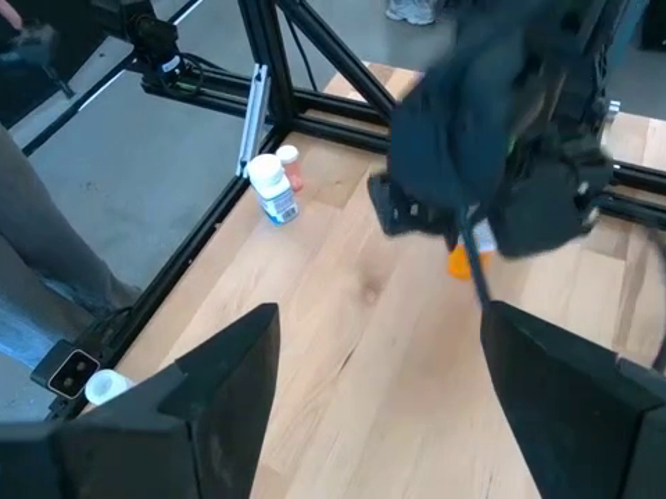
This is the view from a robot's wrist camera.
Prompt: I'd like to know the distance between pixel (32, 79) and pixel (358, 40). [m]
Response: 1.625 meters

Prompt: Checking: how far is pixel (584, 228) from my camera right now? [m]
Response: 0.274 meters

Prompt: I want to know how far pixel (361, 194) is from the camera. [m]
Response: 0.593 meters

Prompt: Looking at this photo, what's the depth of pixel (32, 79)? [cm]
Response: 222.6 centimeters

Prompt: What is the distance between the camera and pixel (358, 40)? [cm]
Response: 206.5 centimeters

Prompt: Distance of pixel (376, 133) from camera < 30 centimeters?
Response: nope

